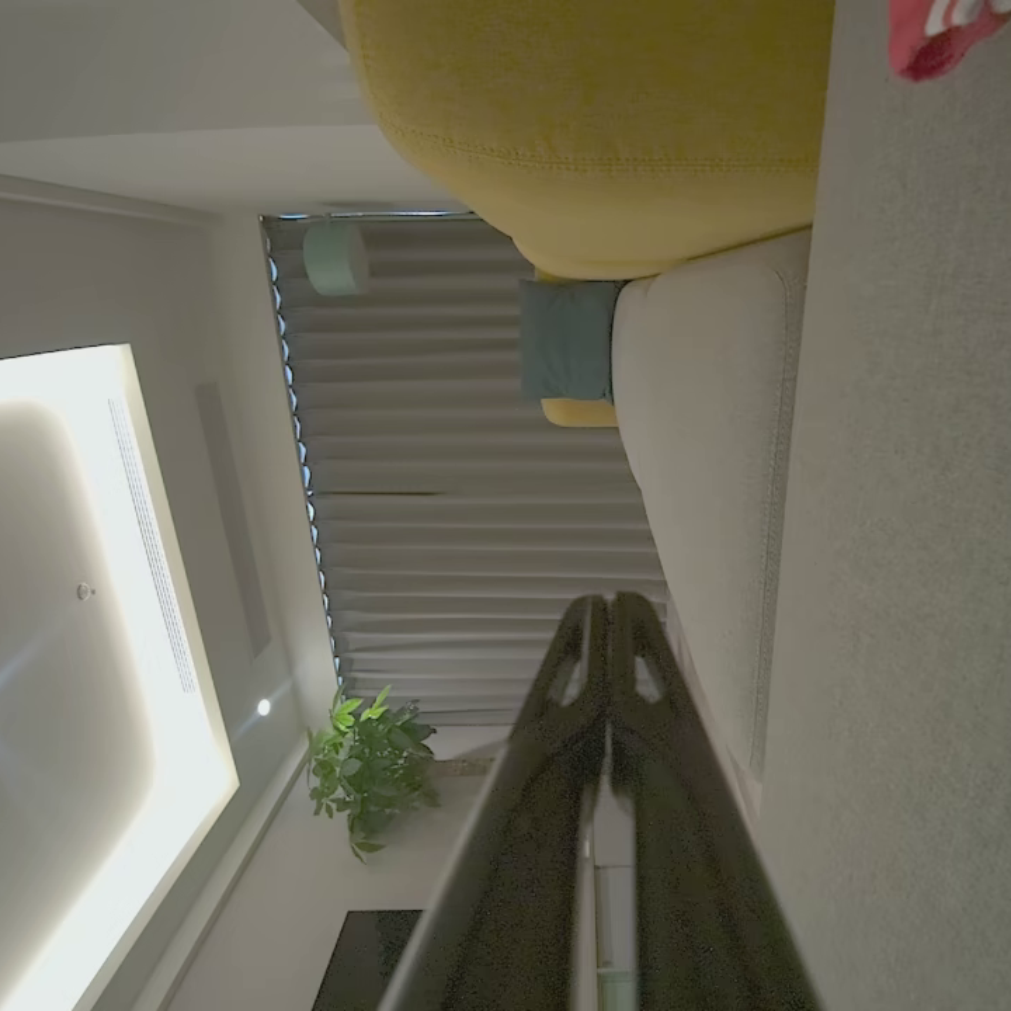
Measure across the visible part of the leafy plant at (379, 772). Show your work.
Physical size ≈ 59.8 cm
Edge pixels: (310, 777), (428, 770)
Size in pixels = sqrt((428 - 310)^2 + (777 - 770)^2) = 118 px
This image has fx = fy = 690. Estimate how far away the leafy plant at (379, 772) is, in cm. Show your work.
Distance from the camera = focal length * physical size / size in pixels = 690 * 59.8 / 118 = 349.7 cm
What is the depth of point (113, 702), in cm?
292.2
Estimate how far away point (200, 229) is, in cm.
331.2
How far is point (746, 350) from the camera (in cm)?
63.4
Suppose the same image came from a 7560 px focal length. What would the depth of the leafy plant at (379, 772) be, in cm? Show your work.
Distance from the camera = focal length * physical size / size in pixels = 7560 * 59.8 / 118 = 3831.3 cm
